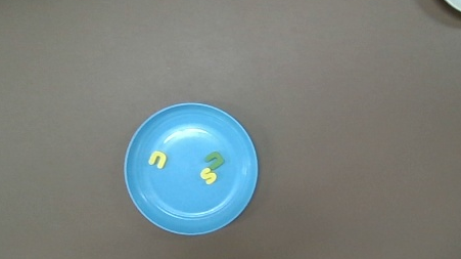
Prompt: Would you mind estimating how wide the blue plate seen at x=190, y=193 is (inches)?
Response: 7.8 in

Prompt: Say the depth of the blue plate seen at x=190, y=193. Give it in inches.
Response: 23.9 in

